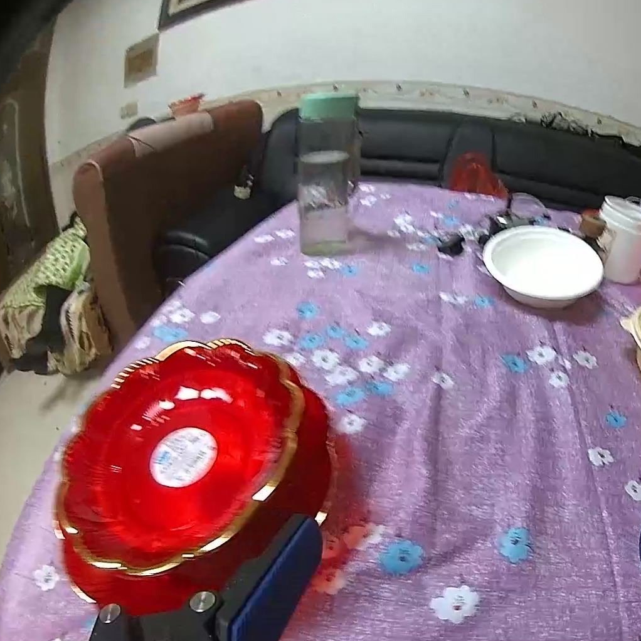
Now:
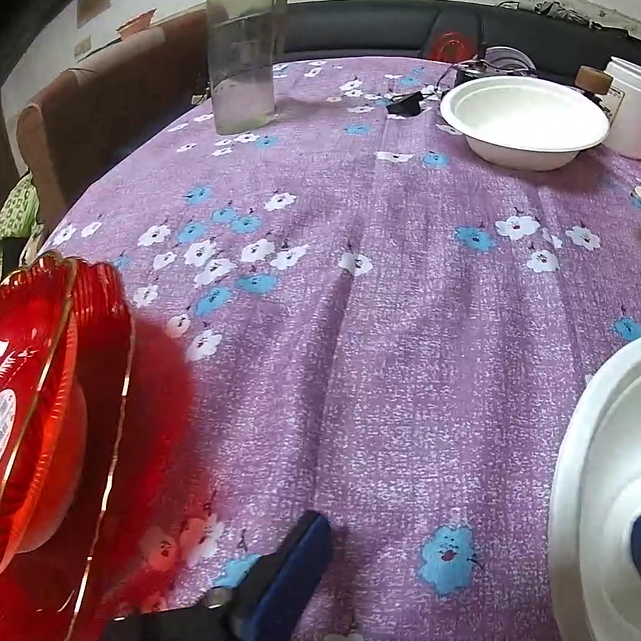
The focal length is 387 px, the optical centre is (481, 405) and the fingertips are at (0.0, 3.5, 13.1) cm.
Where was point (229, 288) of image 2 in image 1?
[362, 389]
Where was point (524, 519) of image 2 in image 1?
[555, 527]
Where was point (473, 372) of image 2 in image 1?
[521, 448]
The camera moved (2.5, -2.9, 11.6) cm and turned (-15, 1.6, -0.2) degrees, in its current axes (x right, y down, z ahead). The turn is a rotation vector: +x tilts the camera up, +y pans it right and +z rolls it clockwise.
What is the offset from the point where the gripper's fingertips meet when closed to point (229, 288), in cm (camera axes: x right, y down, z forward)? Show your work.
In image 1: (362, 389)
Lens distortion: too large to triangulate
Depth: about 16.0 cm
Right of the camera: about -12.8 cm
Down from the camera: about -6.0 cm
Offset = (right, down, depth) - fingertips = (-12.8, -6.0, 16.0) - (0.0, 3.5, 13.1) = (-12.8, -9.5, 2.9) cm
Between the fingers? no
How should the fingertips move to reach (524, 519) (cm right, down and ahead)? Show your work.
In image 1: (555, 527)
Lens distortion: small
With the camera's turn undone = (555, 527) rotated by (15, -1.6, 0.2) degrees = (540, 422)
Disparity in y = 422 - 519 = -97 px
Pixels from centre = 422 - 405 = 17 px
Depth = (focal length * move down - pixels from centre * move ahead) / disparity = (387 * (-2.9) - 17 * 11.6) / (-97) = (-1122.3 - 197.2) / (-97) = -1319.5 / (-97) = 13.6 cm
Right of the camera: about 1.6 cm
Down from the camera: about 4.2 cm
Offset = (right, down, depth) - fingertips = (1.6, 4.2, 13.6) - (0.0, 3.5, 13.1) = (1.6, 0.7, 0.5) cm
Between the fingers? yes
